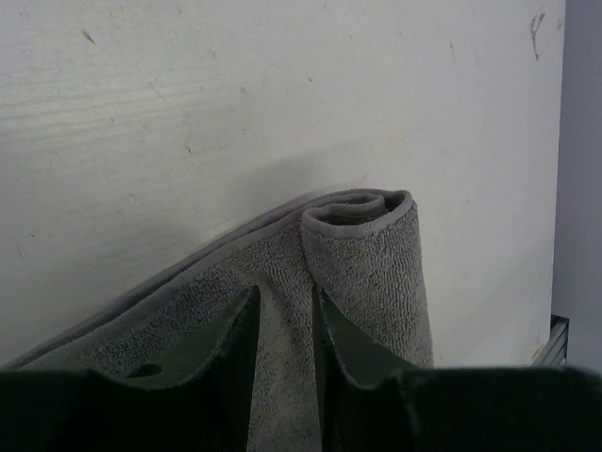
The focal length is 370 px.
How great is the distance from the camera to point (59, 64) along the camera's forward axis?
0.132 metres

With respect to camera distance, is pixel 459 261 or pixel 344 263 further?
pixel 459 261

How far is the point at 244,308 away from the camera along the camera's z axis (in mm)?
115

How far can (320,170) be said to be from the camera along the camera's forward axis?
0.711 feet

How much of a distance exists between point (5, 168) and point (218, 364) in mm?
109

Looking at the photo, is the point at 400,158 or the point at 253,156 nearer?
the point at 253,156

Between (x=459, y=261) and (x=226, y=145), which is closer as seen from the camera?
(x=226, y=145)

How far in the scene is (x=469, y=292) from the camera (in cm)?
36.4

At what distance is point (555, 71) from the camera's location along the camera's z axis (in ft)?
1.424

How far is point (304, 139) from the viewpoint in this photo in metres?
0.206

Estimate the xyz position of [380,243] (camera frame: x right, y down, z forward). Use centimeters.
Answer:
(3.6, 0.8, 16.6)

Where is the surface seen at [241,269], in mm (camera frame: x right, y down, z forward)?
(-29, 21, 178)

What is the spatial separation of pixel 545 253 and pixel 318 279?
0.458 meters

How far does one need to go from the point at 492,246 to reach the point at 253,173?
30.4 centimetres

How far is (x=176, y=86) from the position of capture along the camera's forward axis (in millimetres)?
159

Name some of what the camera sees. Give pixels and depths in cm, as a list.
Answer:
- roll (362, 251): 16.5 cm

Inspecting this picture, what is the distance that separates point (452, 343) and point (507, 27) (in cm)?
30.8

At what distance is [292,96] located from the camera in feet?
0.649
